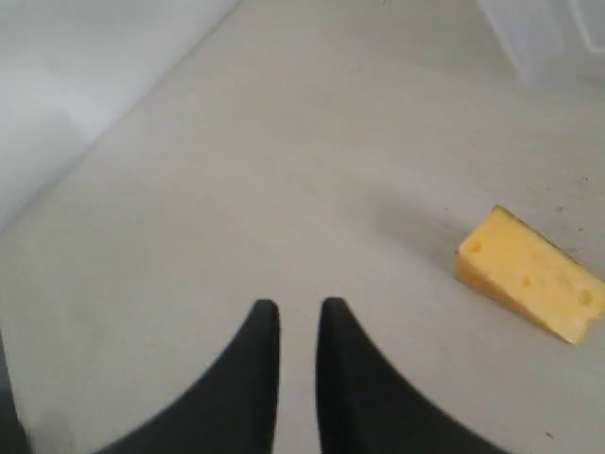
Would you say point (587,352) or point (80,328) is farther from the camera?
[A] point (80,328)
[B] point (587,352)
A
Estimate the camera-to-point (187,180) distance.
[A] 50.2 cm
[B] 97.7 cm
A
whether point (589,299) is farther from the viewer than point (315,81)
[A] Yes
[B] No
B
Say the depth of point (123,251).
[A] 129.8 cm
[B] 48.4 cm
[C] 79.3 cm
B
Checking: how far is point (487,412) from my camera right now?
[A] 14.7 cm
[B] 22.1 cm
B
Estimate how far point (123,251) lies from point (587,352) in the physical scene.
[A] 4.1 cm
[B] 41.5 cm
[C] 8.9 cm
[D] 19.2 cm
B
